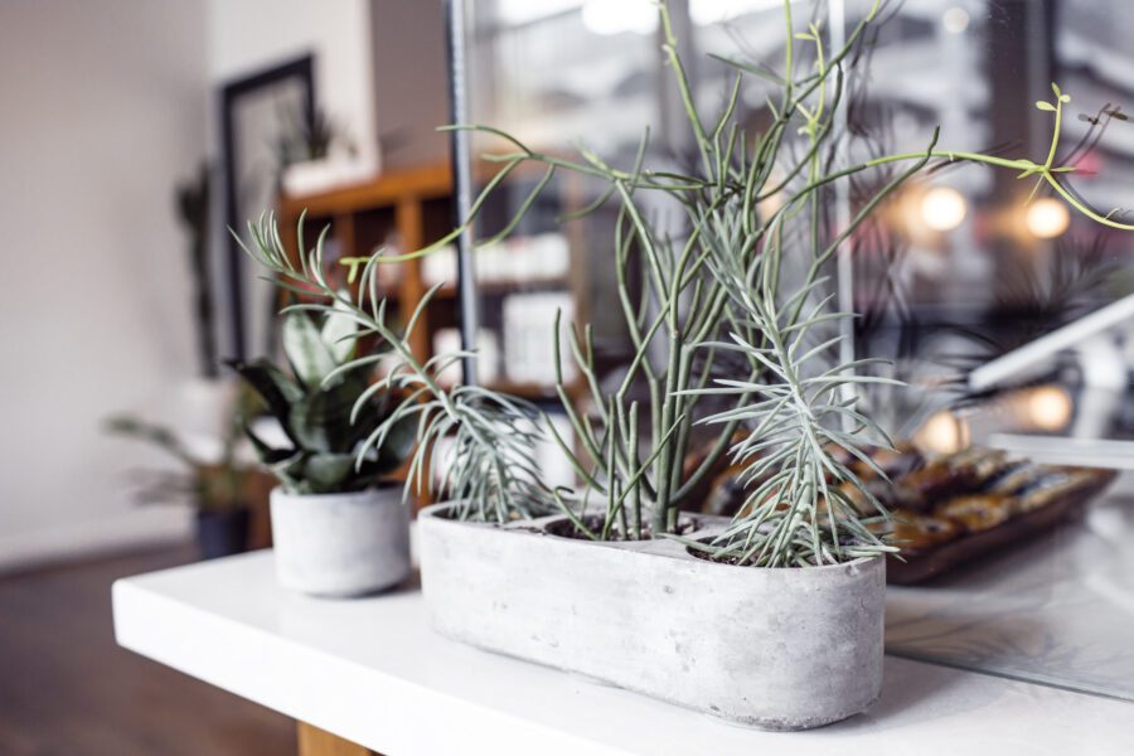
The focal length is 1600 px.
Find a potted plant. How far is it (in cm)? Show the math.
Location: (332, 464)
Edges: (306, 313), (352, 595)
Size in pixels = √((352 − 306)² + (595 − 313)²) = 286 px
Real size ≈ 21.8 cm
Distance from the camera = focal length × real size ÷ size in pixels = 1600 × 21.8 ÷ 286 = 122.0 cm
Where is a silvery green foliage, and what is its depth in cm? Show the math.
Location: (417, 395)
Edges: (251, 223), (531, 515)
Size in pixels = √((531 − 251)² + (515 − 223)²) = 405 px
Real size ≈ 27.7 cm
Distance from the camera = focal length × real size ÷ size in pixels = 1600 × 27.7 ÷ 405 = 109.4 cm
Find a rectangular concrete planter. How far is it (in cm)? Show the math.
Location: (664, 618)
Edges: (422, 568), (880, 663)
Size in pixels = √((880 − 422)² + (663 − 568)²) = 468 px
Real size ≈ 27.7 cm
Distance from the camera = focal length × real size ÷ size in pixels = 1600 × 27.7 ÷ 468 = 94.7 cm
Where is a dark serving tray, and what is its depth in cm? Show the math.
Location: (992, 537)
Edges: (886, 580), (1115, 476)
Size in pixels = √((1115 − 886)² + (580 − 476)²) = 252 px
Real size ≈ 18.1 cm
Distance from the camera = focal length × real size ÷ size in pixels = 1600 × 18.1 ÷ 252 = 114.9 cm
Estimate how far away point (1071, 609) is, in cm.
108.4
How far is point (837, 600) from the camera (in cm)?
91.5
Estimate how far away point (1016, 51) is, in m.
1.09
